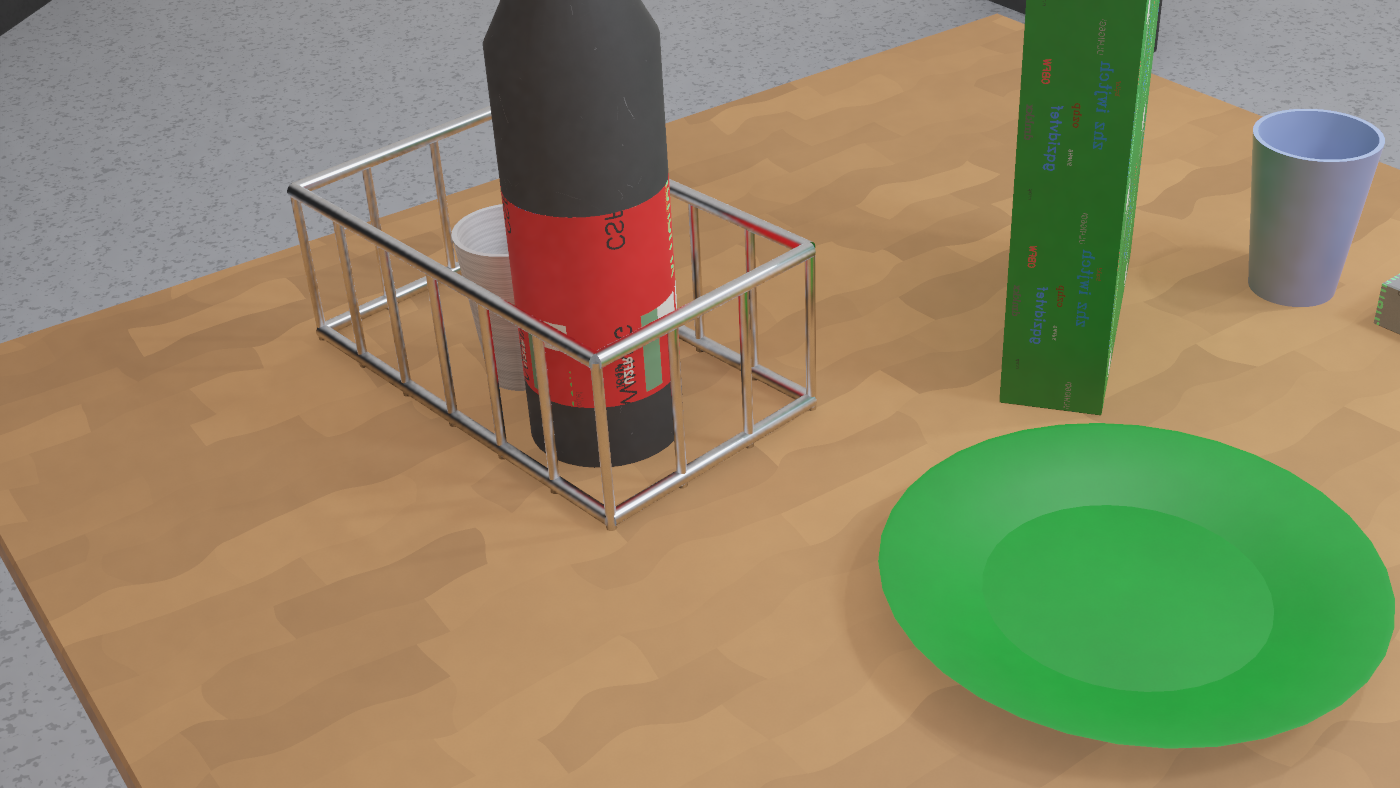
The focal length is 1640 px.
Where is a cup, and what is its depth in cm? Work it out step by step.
Position in the image: (1307, 201)
Edges: (1313, 305), (1319, 109)
Apparent size = √((1319 - 1313)² + (305 - 109)²) = 196 px
Actual size ≈ 12.0 cm
Depth = focal length × actual size / apparent size = 1640 × 12.0 / 196 = 100.4 cm
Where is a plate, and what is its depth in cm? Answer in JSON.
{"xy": [1136, 585], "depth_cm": 79.7}
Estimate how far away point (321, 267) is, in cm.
111.1
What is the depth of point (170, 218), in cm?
283.9
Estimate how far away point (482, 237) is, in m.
0.964
